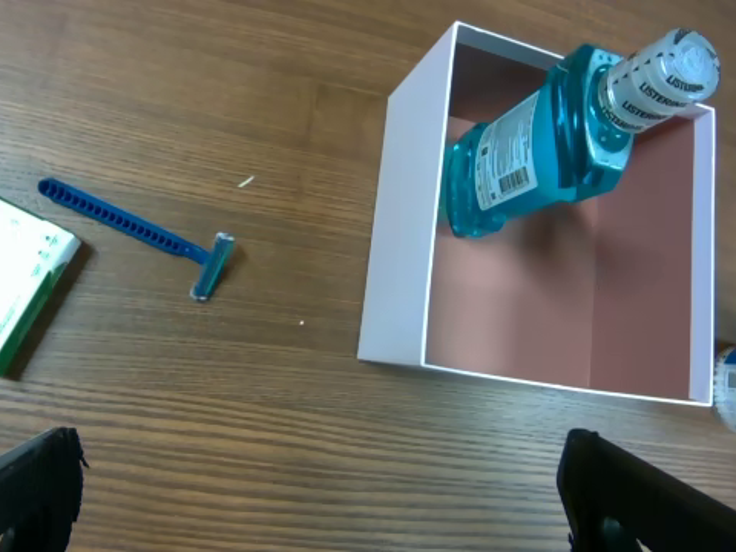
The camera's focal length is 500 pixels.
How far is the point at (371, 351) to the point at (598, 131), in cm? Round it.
17 cm

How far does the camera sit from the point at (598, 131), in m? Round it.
0.24 m

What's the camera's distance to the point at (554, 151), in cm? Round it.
26 cm

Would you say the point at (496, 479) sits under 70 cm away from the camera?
Yes

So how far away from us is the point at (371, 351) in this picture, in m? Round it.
0.31 m

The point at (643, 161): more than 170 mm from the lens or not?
Yes

